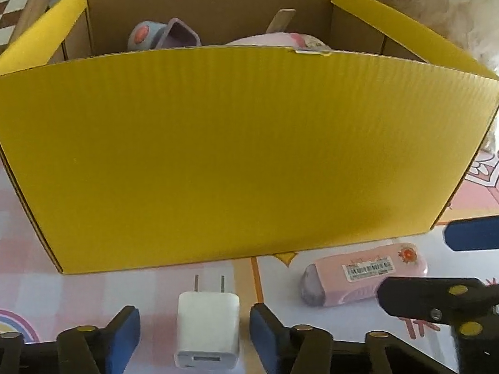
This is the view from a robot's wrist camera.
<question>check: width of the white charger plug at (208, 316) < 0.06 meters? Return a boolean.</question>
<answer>true</answer>
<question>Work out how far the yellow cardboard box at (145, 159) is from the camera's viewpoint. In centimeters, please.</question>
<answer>about 12.9 centimeters</answer>
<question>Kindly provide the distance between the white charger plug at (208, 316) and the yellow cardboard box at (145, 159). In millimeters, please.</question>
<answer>about 68 millimeters</answer>
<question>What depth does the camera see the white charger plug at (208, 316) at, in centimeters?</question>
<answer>about 14.2 centimeters</answer>
